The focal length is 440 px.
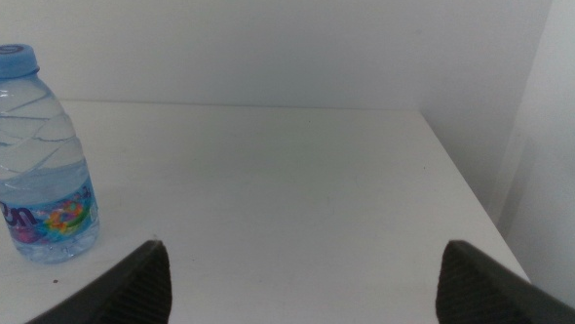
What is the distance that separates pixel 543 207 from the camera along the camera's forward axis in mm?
598

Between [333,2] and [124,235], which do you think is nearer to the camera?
[124,235]

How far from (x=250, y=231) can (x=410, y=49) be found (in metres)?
0.368

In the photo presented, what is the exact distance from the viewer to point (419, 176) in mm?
496

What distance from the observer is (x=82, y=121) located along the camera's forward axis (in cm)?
58.2

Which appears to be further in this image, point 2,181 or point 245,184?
point 245,184

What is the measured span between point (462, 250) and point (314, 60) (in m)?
0.530

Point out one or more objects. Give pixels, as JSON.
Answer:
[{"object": "water bottle", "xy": [42, 166]}]

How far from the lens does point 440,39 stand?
0.606 metres

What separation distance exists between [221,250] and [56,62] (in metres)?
0.406

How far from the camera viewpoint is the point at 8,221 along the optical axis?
0.323 meters

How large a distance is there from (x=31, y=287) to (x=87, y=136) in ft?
0.854

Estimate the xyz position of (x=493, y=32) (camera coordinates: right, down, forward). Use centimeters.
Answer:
(27.8, -17.5, 60.5)

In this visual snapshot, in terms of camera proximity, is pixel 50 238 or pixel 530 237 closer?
pixel 50 238

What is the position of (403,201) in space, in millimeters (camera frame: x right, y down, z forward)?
(118, 40, 450)

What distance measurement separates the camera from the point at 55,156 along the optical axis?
310mm

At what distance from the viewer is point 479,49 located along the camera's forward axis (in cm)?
61.6

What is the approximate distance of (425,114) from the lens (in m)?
0.662
